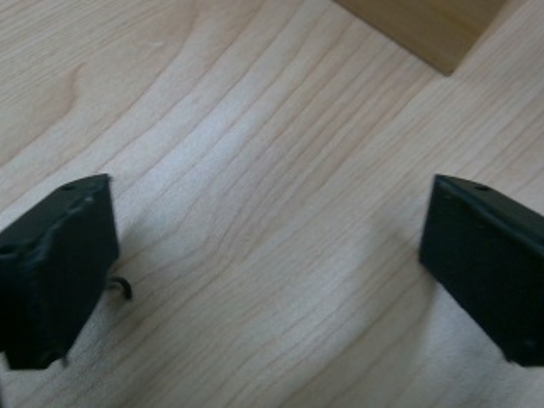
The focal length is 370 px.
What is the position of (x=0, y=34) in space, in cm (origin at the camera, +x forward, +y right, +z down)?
(12.1, -9.4, -5.9)

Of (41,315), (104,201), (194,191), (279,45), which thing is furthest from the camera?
(279,45)

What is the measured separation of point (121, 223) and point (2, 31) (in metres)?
0.087

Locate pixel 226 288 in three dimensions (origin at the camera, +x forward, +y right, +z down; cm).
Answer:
(9.5, -1.2, 2.2)

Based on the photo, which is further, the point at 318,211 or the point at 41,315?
the point at 318,211

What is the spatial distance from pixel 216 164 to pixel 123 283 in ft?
0.139

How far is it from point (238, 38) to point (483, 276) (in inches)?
4.10

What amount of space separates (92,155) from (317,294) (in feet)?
0.249

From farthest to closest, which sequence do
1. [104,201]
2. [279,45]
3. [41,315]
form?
[279,45]
[104,201]
[41,315]

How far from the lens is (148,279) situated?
0.094 metres

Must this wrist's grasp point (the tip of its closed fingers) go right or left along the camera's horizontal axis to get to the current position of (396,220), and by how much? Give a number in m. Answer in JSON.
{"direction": "right", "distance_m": 0.034}

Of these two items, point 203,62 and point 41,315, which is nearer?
point 41,315

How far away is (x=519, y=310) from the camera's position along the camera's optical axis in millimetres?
67

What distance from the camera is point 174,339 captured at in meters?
0.089

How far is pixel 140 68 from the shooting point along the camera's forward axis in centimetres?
12.0

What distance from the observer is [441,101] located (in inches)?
4.92

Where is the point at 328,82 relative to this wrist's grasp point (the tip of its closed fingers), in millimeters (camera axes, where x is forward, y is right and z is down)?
(12, 17, -42)

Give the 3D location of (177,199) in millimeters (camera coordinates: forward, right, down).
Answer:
(103, -27, -1)

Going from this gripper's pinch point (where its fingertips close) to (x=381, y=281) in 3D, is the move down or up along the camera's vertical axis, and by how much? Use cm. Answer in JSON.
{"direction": "down", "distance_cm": 1.8}

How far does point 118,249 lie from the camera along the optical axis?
0.094 metres

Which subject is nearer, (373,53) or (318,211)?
(318,211)

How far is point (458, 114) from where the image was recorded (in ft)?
0.404

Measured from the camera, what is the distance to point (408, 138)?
0.118m

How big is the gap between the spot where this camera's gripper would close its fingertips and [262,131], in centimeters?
2.5

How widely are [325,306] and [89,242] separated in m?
0.059

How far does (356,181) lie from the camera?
0.363ft

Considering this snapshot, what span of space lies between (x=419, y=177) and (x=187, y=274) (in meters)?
0.073
